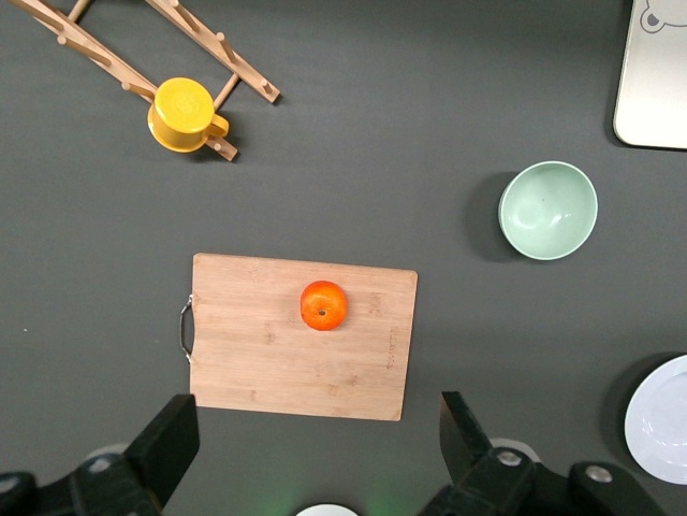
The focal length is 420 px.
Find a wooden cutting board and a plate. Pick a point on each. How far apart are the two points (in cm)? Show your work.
Wooden cutting board: at (259, 359), depth ≈ 63.8 cm
Plate: at (657, 409), depth ≈ 66.6 cm
Gap across the image ≈ 64.2 cm
Depth gap = 66.6 - 63.8 = 2.8 cm
Total distance = √(gap across the image² + depth gap²) = √(64.2² + 2.8²) = 64.3 cm
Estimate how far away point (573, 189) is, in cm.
58.1
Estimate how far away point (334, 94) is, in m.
0.591
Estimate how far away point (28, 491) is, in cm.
9.7
